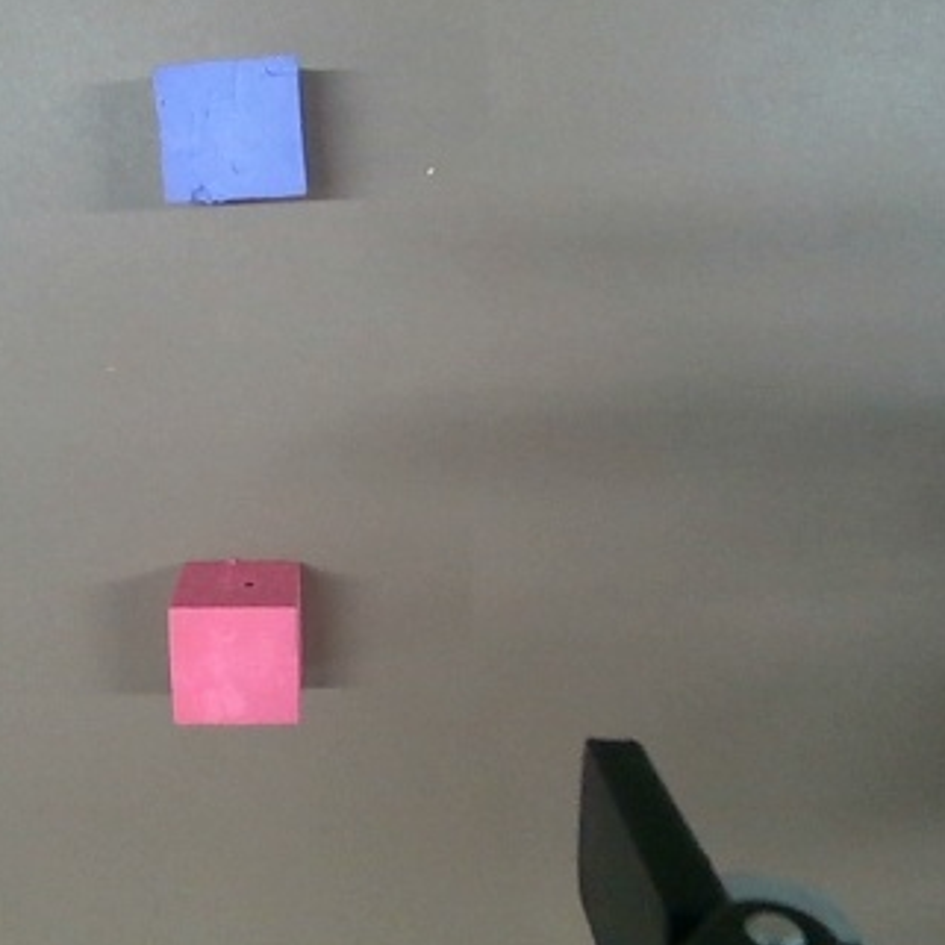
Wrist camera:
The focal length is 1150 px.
> Viewed in portrait after an anticlockwise quarter-turn, does the blue cube seen at [228, 110] lie toward the bottom or top?
bottom
> With a dark bar growing down from the image's top, would the red-pink cube seen at [234, 622] stay uncovered longer than the blue cube seen at [228, 110]?
yes
